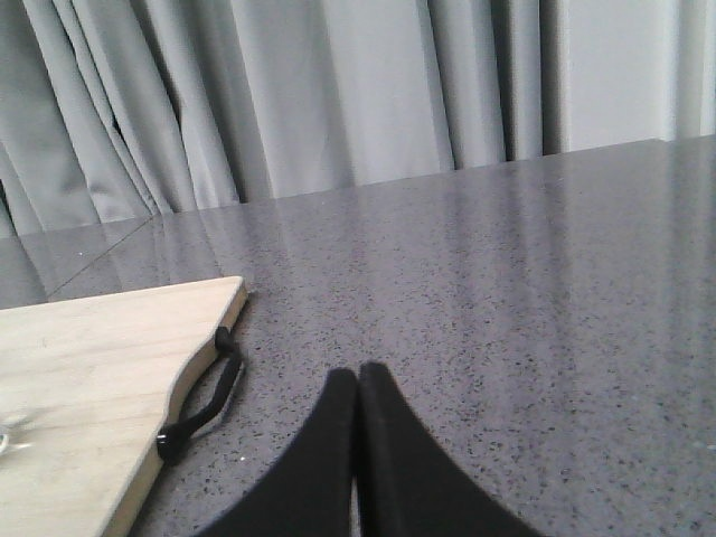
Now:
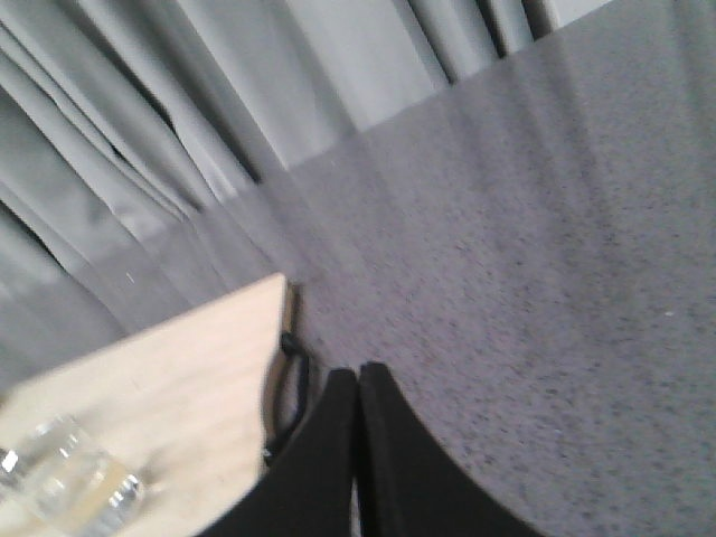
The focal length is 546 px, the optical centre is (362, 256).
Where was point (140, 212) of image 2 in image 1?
[115, 194]
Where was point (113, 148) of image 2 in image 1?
[114, 120]
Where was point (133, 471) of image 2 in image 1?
[4, 423]
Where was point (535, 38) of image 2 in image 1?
[543, 154]
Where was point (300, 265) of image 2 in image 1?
[260, 278]
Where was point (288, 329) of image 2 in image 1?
[228, 328]
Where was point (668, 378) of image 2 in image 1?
[617, 462]
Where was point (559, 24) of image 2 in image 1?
[568, 146]
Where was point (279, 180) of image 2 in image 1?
[264, 204]
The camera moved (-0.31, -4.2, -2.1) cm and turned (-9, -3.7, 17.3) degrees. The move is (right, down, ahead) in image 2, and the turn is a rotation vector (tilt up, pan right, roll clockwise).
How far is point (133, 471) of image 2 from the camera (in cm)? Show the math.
Same point in image 1: (4, 423)
Lens distortion: small
With the camera's turn undone = (4, 423) rotated by (9, 3.7, -17.3) degrees = (114, 414)
Parallax in y = 414 - 471 = -57 px
Pixels from centre = 414 - 256 = 158 px
Depth = (focal length · move down - pixels from centre · move ahead) / parallax = (546 · (-4.2) - 158 · (-2.1)) / (-57) = (-2293.2 - (-331.8)) / (-57) = -1961.4 / (-57) = 34.4 cm
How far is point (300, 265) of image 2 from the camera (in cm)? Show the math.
Same point in image 1: (260, 278)
Lens distortion: small
With the camera's turn undone = (260, 278) rotated by (9, 3.7, -17.3) degrees = (294, 217)
Parallax in y = 217 - 265 = -48 px
Pixels from centre = 217 - 256 = -39 px
Depth = (focal length · move down - pixels from centre · move ahead) / parallax = (546 · (-4.2) - (-39) · (-2.1)) / (-48) = (-2293.2 - 81.9) / (-48) = -2375.1 / (-48) = 49.5 cm
